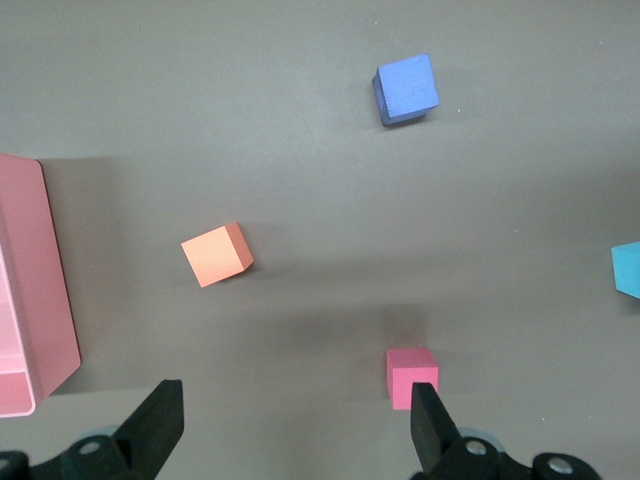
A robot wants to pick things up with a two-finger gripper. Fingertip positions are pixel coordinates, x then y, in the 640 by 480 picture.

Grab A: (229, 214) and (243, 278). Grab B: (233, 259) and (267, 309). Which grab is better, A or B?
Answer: A

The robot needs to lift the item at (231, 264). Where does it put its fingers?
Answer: [[212, 220], [228, 283]]

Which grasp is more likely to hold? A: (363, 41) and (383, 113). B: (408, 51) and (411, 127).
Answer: B

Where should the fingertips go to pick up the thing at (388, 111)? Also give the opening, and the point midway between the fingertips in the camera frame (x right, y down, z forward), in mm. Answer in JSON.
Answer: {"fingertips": [[391, 59], [410, 125]], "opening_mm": 82, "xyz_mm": [94, -183, 467]}

